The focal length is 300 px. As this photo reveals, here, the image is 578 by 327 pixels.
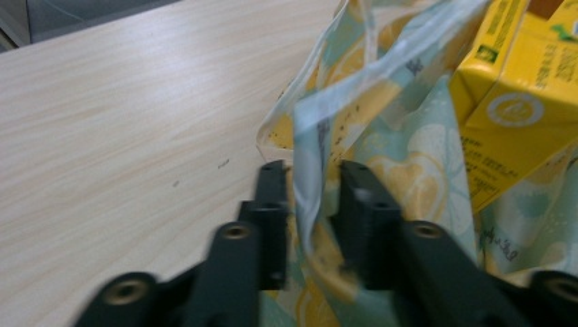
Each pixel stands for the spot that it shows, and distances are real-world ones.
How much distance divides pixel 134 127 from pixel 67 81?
0.085 metres

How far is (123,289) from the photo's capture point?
6.0 cm

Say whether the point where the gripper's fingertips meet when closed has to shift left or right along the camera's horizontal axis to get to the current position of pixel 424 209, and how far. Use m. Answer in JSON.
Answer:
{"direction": "right", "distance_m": 0.028}

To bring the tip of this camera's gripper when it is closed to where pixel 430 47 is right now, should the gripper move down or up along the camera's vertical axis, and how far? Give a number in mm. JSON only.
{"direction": "up", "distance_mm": 54}

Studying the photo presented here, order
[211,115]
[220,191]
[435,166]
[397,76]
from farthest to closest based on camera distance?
1. [211,115]
2. [220,191]
3. [397,76]
4. [435,166]

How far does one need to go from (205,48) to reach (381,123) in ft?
0.693

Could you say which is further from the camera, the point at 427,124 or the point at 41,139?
the point at 41,139

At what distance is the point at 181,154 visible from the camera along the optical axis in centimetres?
20.9

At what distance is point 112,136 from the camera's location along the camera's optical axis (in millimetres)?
217

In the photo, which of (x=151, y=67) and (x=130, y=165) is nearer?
(x=130, y=165)

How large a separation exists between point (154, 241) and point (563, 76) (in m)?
0.202

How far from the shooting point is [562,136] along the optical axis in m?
0.097

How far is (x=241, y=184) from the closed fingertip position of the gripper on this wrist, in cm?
9.4

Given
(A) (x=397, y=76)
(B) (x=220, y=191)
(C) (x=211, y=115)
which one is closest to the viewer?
(A) (x=397, y=76)

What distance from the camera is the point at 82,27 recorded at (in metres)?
1.355

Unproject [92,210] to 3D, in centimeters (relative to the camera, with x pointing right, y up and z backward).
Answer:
(-12.6, -3.0, -18.7)

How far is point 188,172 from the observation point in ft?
0.663

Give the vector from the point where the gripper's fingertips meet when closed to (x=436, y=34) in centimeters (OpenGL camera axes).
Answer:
(4.8, 5.8, -0.2)

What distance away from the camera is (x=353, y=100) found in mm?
100

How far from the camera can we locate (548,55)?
0.321 feet

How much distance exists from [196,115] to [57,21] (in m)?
1.654

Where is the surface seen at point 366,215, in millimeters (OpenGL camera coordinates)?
(20, -14, -77)

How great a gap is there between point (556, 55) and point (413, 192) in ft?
0.234

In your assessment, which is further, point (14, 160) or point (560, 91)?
point (14, 160)

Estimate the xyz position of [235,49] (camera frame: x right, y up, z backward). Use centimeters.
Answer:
(-4.9, 10.3, -26.7)

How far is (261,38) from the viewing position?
0.274 m

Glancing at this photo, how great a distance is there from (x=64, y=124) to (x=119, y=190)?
79 millimetres
